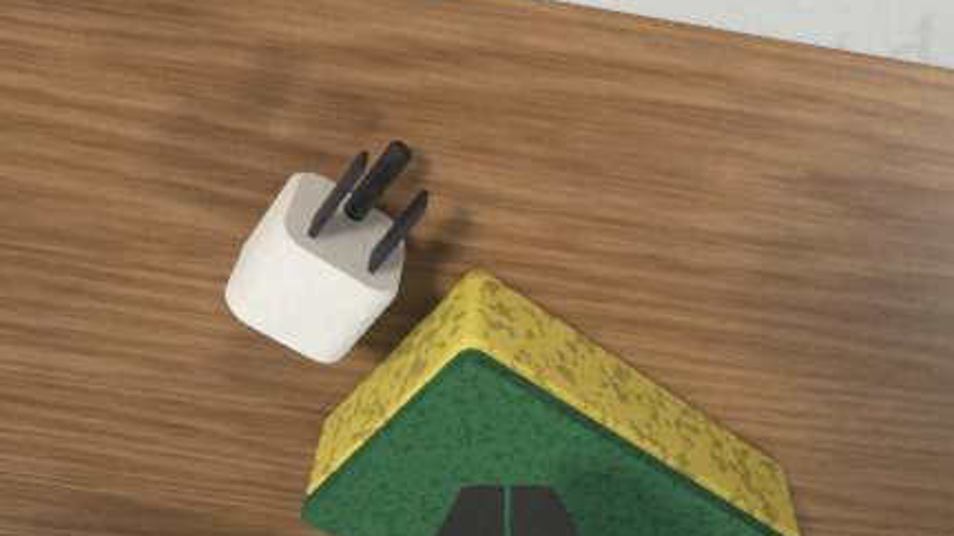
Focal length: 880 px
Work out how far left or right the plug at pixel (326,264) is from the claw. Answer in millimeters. Left 33 mm
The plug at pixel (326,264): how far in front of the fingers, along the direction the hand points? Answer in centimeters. Roughly 4.5 cm
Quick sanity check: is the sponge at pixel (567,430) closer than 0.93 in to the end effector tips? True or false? False
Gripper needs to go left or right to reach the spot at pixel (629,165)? Right
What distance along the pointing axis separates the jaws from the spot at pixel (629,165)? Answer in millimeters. Roughly 69 mm
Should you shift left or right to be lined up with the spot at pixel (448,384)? Left
